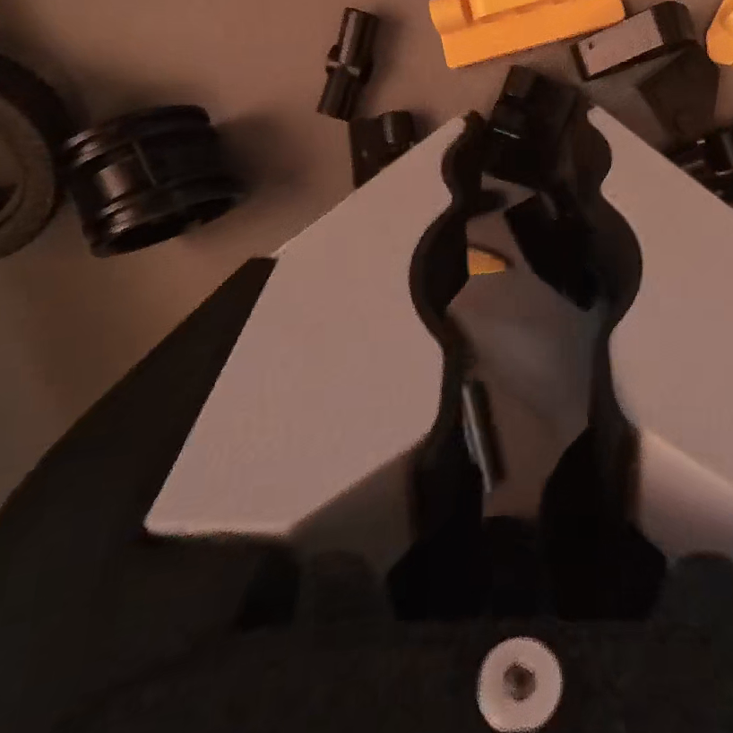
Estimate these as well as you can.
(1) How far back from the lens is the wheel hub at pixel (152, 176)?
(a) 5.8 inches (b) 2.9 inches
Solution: a
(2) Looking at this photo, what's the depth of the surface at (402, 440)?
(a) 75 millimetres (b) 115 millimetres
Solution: a
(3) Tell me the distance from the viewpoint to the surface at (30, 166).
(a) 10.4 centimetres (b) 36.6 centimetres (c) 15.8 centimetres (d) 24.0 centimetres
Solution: c
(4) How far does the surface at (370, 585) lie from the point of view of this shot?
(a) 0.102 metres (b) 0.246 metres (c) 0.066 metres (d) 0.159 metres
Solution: c
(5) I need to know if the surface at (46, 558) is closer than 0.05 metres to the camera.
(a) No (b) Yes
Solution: a
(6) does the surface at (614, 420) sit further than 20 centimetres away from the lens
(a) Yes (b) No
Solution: b
